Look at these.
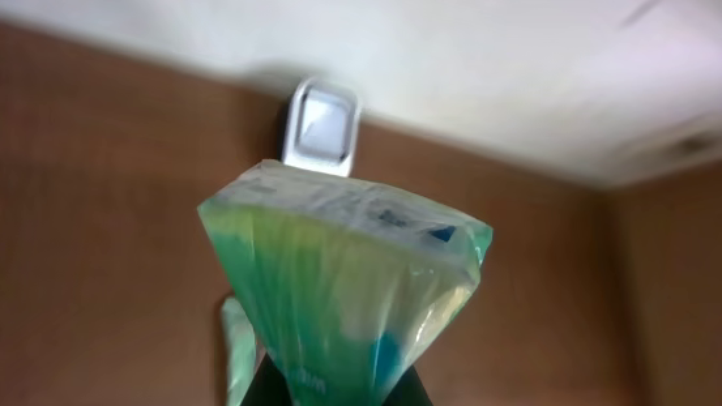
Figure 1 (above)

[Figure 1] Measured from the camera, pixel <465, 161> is seventy-two centimetres away.
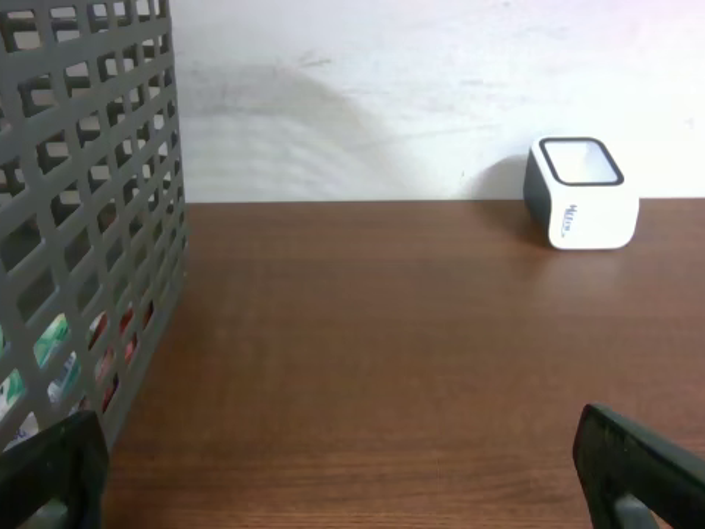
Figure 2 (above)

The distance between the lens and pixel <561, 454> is twenty-nine centimetres.
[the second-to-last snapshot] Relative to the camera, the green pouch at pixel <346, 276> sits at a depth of seven centimetres.
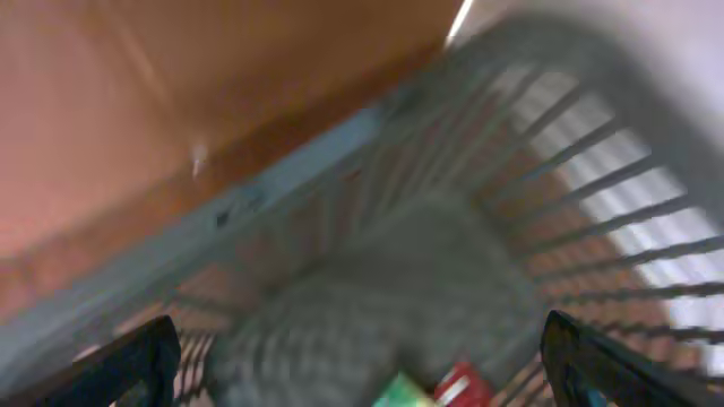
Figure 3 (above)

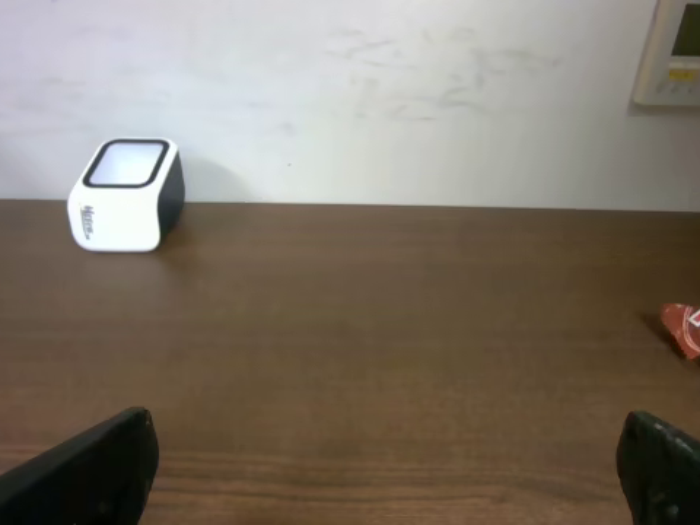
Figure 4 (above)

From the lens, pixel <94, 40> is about fifty-five centimetres away.
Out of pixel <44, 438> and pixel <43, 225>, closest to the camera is pixel <44, 438>.
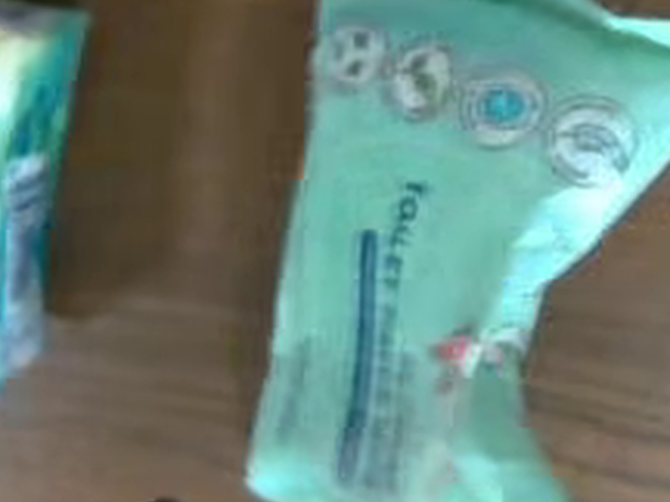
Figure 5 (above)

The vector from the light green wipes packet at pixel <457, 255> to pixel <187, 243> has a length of seven centimetres.
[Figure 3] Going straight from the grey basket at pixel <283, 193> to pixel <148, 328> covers eleven centimetres.
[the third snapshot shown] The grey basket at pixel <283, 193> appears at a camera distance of nineteen centimetres.
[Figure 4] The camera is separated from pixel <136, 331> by forty centimetres.
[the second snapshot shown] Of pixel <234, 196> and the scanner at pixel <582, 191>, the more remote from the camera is pixel <234, 196>.
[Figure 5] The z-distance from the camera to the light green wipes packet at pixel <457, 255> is seventeen centimetres.
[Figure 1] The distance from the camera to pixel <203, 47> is fifty centimetres.
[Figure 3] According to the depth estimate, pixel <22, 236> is thirty-eight centimetres from the camera.
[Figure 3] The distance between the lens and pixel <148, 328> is eight centimetres.
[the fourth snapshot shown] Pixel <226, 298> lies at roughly forty-four centimetres from the camera.
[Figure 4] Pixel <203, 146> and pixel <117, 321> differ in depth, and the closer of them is pixel <117, 321>.
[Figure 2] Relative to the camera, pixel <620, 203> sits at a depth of forty-nine centimetres.
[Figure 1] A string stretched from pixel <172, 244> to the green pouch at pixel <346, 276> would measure forty-three centimetres.
